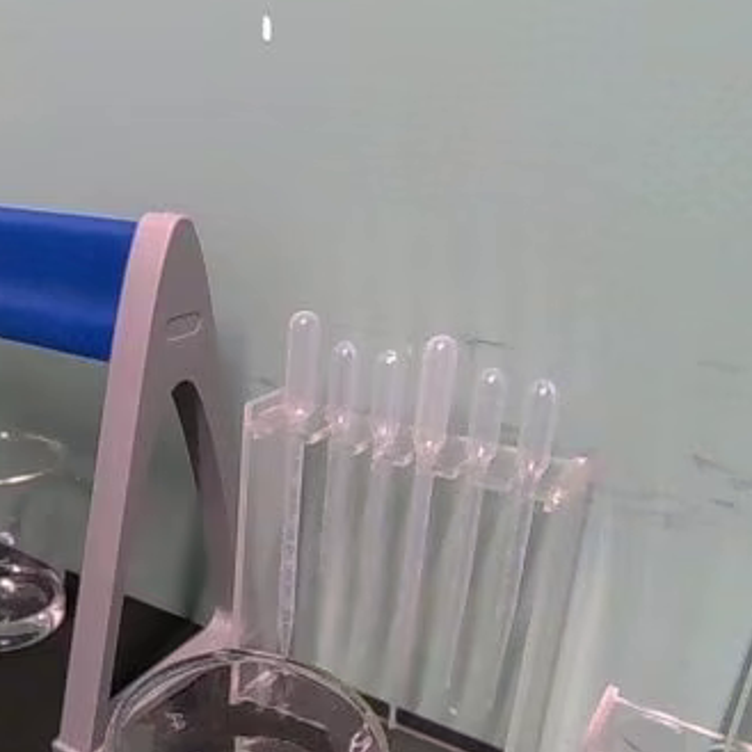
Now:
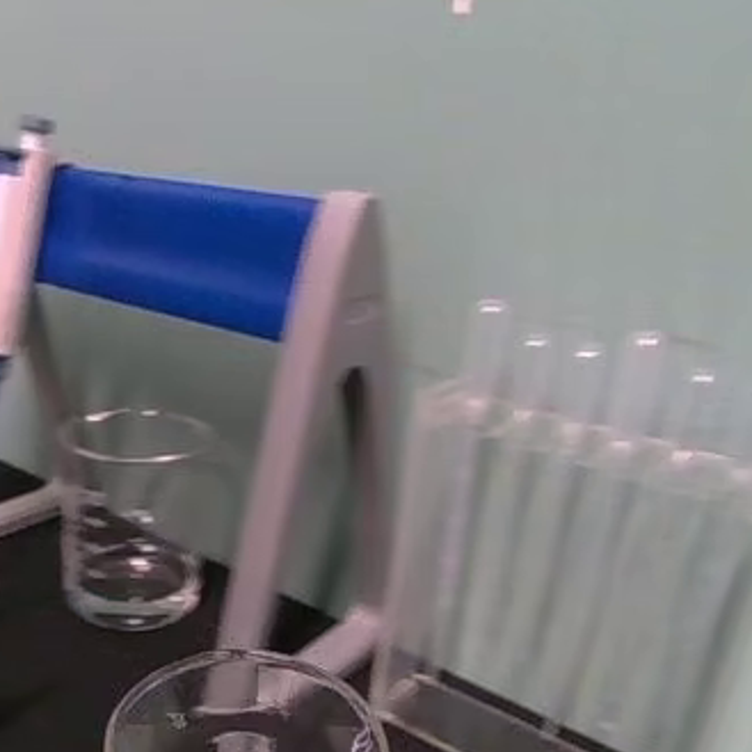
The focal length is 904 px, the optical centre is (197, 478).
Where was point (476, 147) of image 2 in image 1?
[290, 169]
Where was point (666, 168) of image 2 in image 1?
[455, 185]
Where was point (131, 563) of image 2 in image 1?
[1, 584]
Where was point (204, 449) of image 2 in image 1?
[56, 467]
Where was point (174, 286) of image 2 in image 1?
[10, 311]
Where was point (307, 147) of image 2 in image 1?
[139, 172]
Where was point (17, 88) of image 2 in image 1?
out of view
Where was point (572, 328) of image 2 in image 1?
[387, 336]
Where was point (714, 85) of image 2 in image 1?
[488, 109]
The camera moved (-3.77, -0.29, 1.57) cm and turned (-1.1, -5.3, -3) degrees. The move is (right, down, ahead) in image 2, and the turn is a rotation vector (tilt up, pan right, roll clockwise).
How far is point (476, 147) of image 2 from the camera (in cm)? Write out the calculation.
Match in image 1: (290, 169)
Lens distortion: small
With the camera's turn undone = (290, 169) rotated by (1.1, 5.3, 3) degrees = (393, 152)
Disparity in x = 393 − 476 = -83 px
Pixels from centre = 393 − 197 = 196 px
Depth = (focal length × move right − pixels from centre × move ahead) / disparity = (904 × (-3.77) − 196 × 1.57) / (-83) = (-3408.08 − 307.72) / (-83) = -3715.8 / (-83) = 44.8 cm
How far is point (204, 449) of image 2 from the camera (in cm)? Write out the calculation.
Match in image 1: (56, 467)
Lens distortion: small
With the camera's turn undone = (56, 467) rotated by (1.1, 5.3, 3) degrees = (142, 445)
Disparity in x = 142 − 204 = -62 px
Pixels from centre = 142 − 197 = -55 px
Depth = (focal length × move right − pixels from centre × move ahead) / disparity = (904 × (-3.77) − (-55) × 1.57) / (-62) = (-3408.08 − (-86.35)) / (-62) = -3321.73 / (-62) = 53.6 cm
